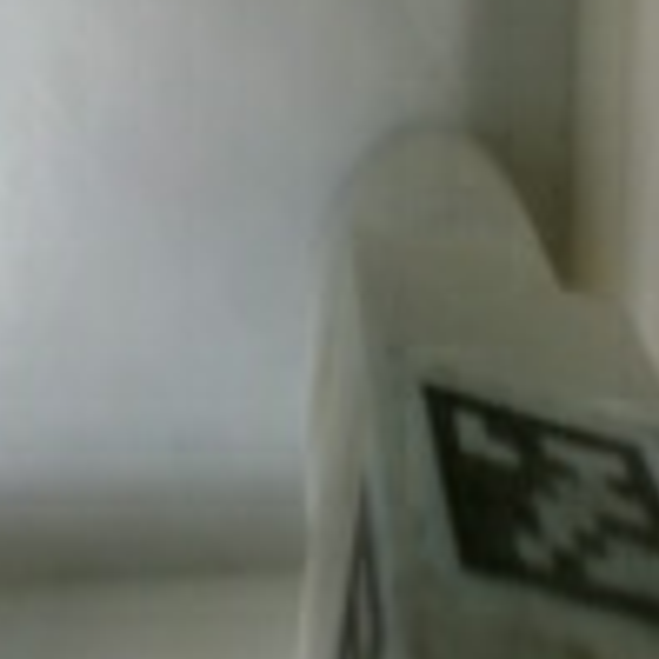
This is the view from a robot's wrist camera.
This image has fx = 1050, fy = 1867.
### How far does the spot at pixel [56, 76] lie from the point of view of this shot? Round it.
About 13 cm.

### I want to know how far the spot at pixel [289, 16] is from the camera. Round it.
About 13 cm.

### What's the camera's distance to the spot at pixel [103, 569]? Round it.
About 14 cm.

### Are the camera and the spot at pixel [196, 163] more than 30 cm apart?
No.

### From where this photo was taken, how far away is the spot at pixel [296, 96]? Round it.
About 13 cm.

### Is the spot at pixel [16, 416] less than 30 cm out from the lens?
Yes.

